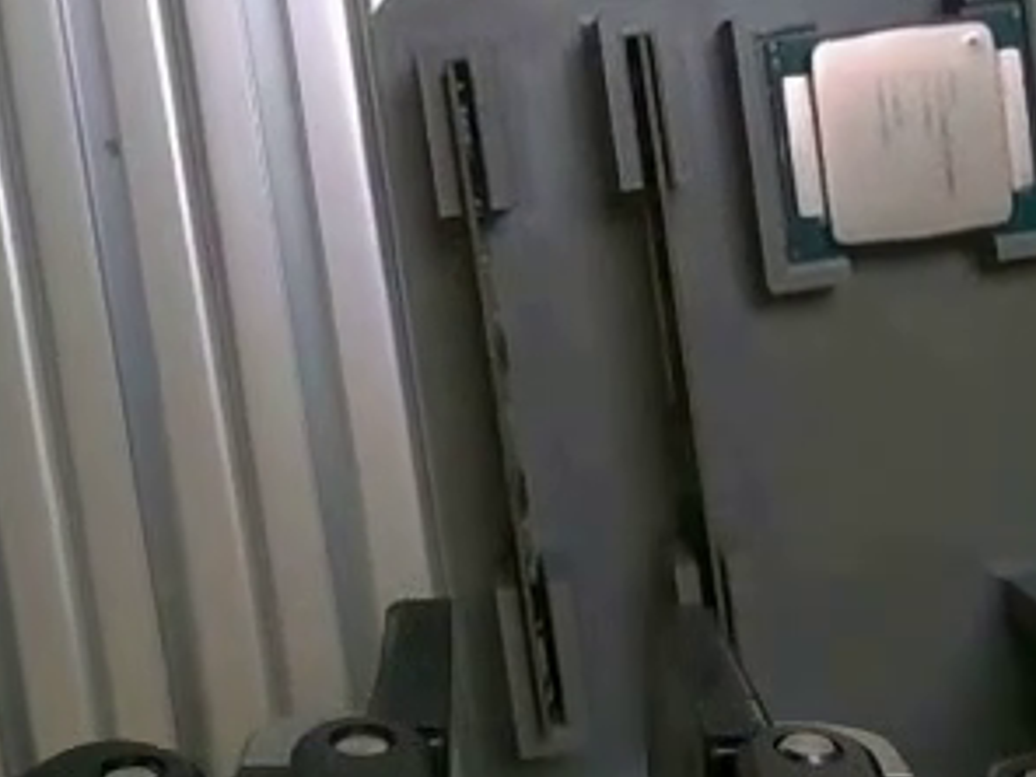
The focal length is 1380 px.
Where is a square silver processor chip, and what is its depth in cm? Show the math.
Location: (915, 159)
Endpoints: (901, 28), (926, 236)
Span in the image = sqrt((926 - 901)**2 + (236 - 28)**2) = 209 px
Physical span ~ 4.2 cm
Distance from the camera = focal length * physical span / span in the image = 1380 * 4.2 / 209 = 27.7 cm
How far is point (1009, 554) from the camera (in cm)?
29.4
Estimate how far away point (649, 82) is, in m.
0.26
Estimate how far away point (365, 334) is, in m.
0.30
